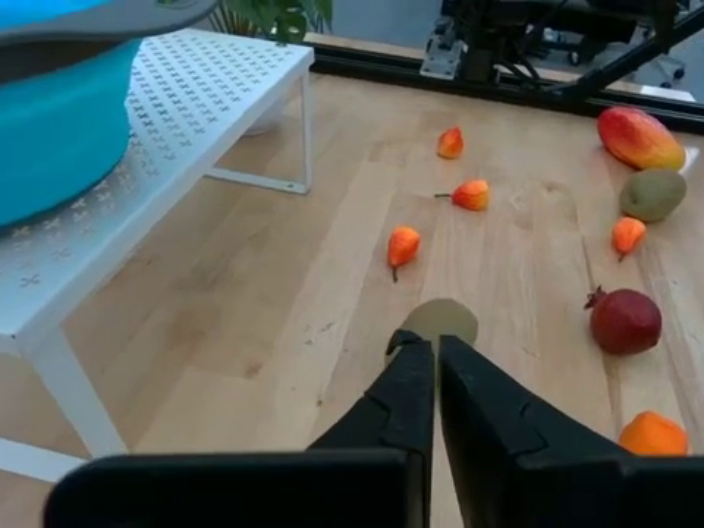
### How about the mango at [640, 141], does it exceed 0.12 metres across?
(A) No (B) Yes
(A)

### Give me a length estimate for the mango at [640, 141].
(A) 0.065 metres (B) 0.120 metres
(B)

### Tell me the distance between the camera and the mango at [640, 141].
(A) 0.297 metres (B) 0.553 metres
(B)

